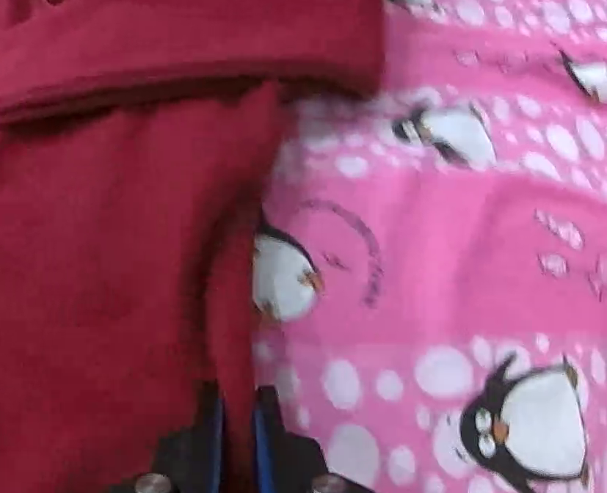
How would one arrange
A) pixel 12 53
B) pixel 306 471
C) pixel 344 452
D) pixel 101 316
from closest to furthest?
1. pixel 306 471
2. pixel 344 452
3. pixel 101 316
4. pixel 12 53

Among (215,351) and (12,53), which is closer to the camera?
(215,351)

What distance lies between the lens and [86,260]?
0.550 ft

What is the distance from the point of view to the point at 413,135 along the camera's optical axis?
20.1cm

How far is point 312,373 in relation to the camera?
0.146 m

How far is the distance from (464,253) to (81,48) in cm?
23.4

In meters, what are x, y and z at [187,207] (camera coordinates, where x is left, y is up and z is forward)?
(0.046, 0.016, 0.175)

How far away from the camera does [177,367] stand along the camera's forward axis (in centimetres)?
14.4

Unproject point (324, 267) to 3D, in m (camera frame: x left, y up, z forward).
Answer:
(-0.008, -0.008, 0.167)

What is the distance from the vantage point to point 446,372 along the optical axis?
5.52 inches

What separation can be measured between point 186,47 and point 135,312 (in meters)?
0.138

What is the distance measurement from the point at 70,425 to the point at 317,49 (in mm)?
188

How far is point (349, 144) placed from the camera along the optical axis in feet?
0.659

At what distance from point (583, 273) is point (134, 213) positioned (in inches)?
7.37

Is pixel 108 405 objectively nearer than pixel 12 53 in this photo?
Yes

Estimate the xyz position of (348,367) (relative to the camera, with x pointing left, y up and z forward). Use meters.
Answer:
(-0.016, -0.040, 0.146)

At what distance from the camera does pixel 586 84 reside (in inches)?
8.27

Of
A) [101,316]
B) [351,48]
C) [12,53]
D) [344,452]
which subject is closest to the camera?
[344,452]

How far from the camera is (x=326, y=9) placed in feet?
0.691

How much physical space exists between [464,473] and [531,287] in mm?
72

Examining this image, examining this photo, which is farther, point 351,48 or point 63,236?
point 351,48

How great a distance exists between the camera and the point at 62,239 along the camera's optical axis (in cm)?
17.4

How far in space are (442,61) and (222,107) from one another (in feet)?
0.414
